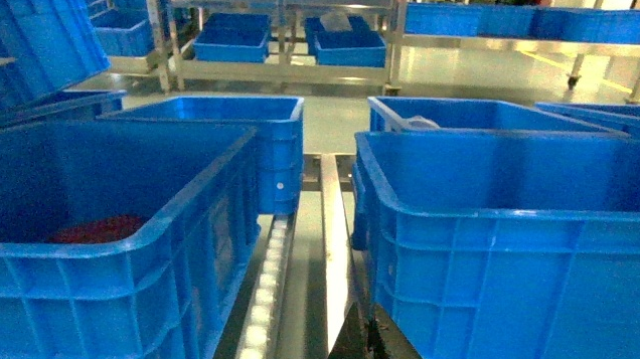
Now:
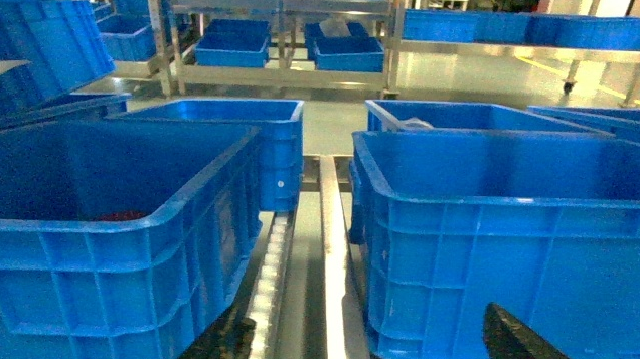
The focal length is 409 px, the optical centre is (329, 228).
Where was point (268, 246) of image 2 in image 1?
[267, 252]
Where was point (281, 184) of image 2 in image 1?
[280, 186]
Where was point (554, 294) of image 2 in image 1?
[574, 312]
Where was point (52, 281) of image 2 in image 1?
[24, 309]
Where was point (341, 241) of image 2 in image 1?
[343, 248]
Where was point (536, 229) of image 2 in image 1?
[556, 244]
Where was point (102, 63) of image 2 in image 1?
[96, 60]
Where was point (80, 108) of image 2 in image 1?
[72, 106]
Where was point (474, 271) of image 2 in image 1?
[488, 288]
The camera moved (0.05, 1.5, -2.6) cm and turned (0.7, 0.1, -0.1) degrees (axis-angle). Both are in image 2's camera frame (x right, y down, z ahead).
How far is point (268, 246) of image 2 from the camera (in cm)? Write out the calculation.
Same point in image 1: (267, 252)
Lens distortion: small
With the camera's turn undone = (267, 252) rotated by (-0.7, -0.1, 0.1) degrees = (266, 257)
Shift in y = 257 − 246 = 11 px
Pixels from centre = 257 − 228 = 29 px
Depth = (focal length × move down − pixels from centre × move ahead) ÷ shift = (409 × 1.5 − 29 × (-2.6)) ÷ 11 = (613.5 − (-75.4)) ÷ 11 = 688.9 ÷ 11 = 62.6 cm
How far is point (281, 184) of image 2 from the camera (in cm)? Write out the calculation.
Same point in image 1: (280, 186)
Lens distortion: small
With the camera's turn undone = (280, 186) rotated by (-0.7, -0.1, 0.1) degrees = (279, 191)
Shift in y = 191 − 184 = 7 px, too small to triangulate
Estimated depth ≈ 71.5 cm
